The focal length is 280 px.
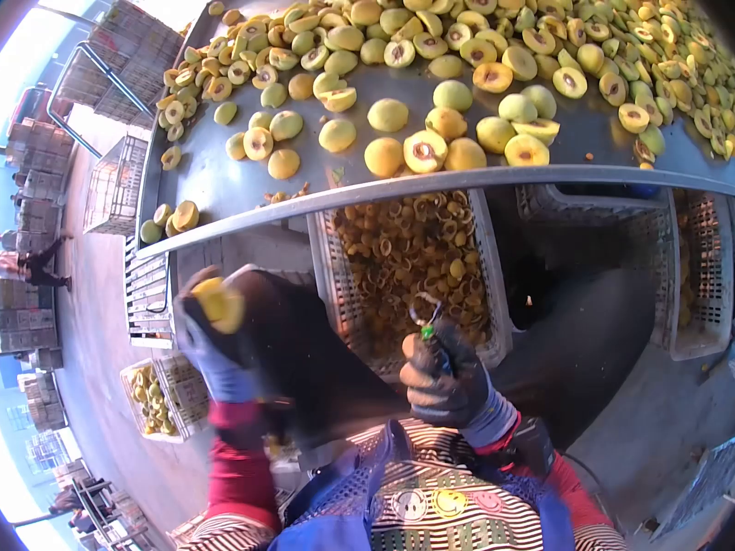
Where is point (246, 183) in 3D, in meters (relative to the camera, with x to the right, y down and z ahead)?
(-0.227, -0.175, 0.478)

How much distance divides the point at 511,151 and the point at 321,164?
29.4cm

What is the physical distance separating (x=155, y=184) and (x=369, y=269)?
645mm

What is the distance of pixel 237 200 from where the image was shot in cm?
48.5

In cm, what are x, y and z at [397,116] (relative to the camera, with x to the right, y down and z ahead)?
(4.5, -24.0, 37.6)

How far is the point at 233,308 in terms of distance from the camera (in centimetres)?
28.3

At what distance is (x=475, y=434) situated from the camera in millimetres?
263

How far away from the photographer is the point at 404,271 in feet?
2.197

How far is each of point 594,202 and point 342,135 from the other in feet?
1.667

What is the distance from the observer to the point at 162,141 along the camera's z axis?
57.3 cm

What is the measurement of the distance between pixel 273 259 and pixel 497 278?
2.319 ft

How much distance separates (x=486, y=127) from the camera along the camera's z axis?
32.9cm

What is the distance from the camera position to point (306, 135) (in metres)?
0.451

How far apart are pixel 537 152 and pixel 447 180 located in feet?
0.449

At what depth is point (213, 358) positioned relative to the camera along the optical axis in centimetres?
25.2

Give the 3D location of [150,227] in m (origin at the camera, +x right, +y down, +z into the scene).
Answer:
(-0.515, -0.119, 0.516)

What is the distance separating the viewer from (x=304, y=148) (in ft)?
1.481

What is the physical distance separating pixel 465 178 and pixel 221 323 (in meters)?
0.327
